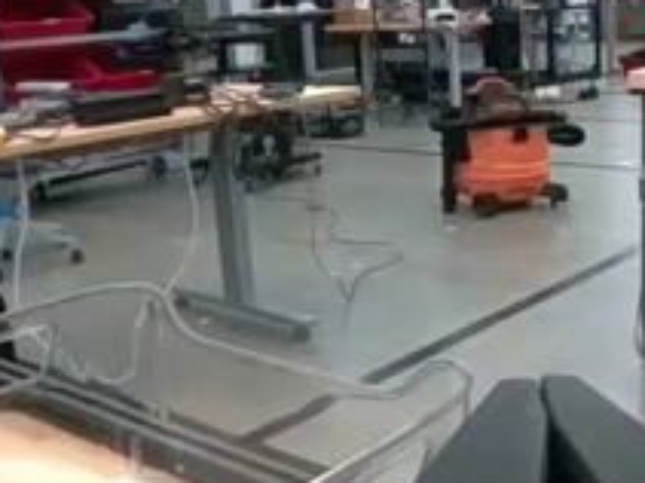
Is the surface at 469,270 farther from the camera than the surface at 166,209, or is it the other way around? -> surface at 166,209
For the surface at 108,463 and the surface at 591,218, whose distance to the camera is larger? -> surface at 591,218
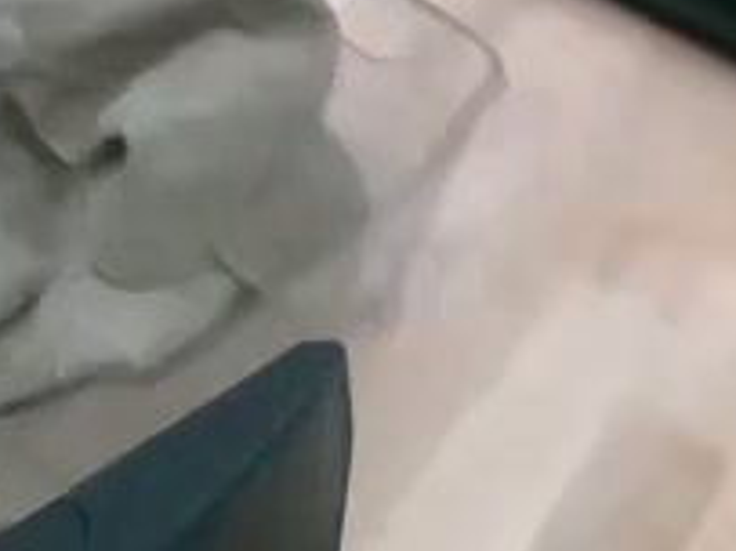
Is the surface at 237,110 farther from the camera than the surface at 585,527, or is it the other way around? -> surface at 585,527
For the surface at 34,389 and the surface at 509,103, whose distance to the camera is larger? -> surface at 509,103
